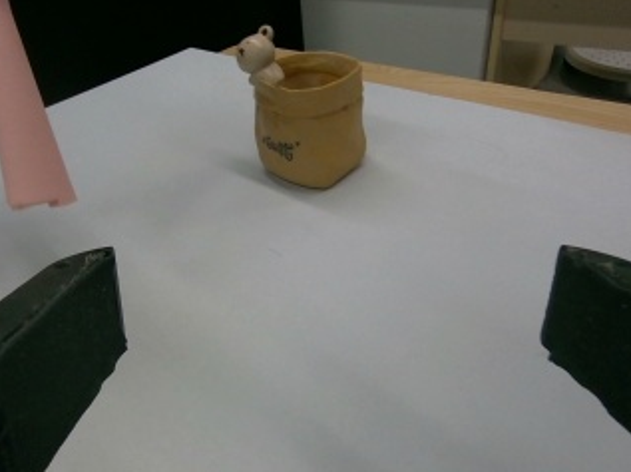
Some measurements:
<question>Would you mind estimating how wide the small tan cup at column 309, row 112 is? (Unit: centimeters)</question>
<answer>7.5 centimeters</answer>
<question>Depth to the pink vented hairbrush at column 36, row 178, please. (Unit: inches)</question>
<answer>8.0 inches</answer>
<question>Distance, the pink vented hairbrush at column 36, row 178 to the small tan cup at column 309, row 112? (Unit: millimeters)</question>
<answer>160 millimeters</answer>
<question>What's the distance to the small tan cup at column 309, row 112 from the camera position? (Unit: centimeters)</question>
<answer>27.9 centimeters</answer>
